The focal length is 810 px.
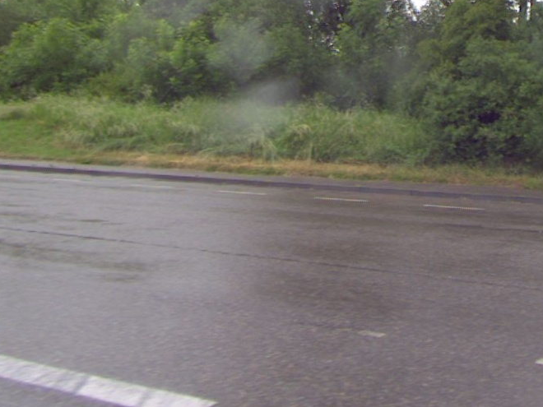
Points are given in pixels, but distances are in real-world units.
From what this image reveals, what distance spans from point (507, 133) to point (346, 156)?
3696 millimetres

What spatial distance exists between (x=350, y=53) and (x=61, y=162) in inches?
338

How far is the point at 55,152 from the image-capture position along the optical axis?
2102 cm

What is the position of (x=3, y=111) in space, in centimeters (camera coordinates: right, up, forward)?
(-813, 277, 2573)

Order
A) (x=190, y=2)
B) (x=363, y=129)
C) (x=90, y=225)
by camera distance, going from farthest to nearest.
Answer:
(x=190, y=2) → (x=363, y=129) → (x=90, y=225)

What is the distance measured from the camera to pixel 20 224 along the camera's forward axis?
9567 millimetres

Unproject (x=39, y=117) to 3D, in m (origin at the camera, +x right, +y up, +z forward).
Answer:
(-6.57, 2.41, 23.93)

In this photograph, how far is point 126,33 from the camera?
32807 millimetres

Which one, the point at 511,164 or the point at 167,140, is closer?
the point at 511,164

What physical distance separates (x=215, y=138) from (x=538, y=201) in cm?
907

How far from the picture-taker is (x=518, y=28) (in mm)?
17937

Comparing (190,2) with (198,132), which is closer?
(198,132)

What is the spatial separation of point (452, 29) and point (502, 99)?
11.7ft

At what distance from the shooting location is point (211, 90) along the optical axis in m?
24.8

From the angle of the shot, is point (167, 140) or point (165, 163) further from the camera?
point (167, 140)

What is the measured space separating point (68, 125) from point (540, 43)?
12.4 m

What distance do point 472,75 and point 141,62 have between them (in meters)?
14.4

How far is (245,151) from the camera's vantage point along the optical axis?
19060mm

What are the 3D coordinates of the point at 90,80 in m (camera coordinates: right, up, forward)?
(-6.72, 4.51, 31.08)

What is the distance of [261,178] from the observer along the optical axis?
16010mm

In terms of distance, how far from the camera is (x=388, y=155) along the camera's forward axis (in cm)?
1718

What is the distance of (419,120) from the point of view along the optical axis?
17212mm

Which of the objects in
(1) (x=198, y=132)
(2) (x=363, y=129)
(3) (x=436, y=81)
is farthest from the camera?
(1) (x=198, y=132)
